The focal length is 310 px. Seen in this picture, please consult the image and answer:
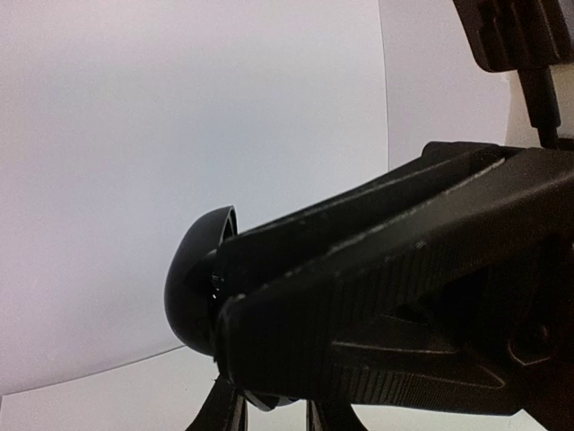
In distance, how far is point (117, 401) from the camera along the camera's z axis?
16.31 inches

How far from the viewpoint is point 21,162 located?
0.37 meters

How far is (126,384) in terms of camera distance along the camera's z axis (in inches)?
18.10

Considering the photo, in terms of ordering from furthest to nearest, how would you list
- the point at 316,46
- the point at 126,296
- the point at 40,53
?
the point at 316,46, the point at 126,296, the point at 40,53

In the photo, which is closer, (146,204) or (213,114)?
(146,204)

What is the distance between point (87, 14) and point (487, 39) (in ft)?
1.85

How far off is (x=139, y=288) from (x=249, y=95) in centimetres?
43.9

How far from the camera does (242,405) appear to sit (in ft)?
0.27

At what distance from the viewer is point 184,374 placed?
499 millimetres

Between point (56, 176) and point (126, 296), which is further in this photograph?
point (126, 296)

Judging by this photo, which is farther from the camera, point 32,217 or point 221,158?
point 221,158

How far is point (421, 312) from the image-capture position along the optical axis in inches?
3.12

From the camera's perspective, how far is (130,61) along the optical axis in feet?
1.44

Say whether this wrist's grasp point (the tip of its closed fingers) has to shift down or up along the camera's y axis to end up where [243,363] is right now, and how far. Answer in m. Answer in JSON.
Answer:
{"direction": "up", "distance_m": 0.027}

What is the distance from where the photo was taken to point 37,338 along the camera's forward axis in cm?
41.6

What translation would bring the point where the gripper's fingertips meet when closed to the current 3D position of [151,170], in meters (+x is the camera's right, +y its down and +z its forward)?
(-0.225, -0.124, 0.412)

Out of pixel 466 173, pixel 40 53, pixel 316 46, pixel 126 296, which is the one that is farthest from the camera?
pixel 316 46

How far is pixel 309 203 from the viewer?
745mm

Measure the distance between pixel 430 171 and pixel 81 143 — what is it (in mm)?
517

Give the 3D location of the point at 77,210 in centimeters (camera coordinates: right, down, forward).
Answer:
(-34.0, 0.0, 44.0)

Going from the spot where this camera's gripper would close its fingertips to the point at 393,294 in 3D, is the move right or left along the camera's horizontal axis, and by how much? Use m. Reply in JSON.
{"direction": "right", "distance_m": 0.018}

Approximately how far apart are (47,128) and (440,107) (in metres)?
0.91

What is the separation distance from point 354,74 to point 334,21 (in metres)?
0.16

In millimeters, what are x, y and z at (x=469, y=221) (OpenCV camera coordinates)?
(31, 2, 43)

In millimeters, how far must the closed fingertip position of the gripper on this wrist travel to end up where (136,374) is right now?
550

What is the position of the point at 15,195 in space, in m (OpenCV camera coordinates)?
(-0.430, -0.025, 0.371)

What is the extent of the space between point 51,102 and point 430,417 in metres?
0.78
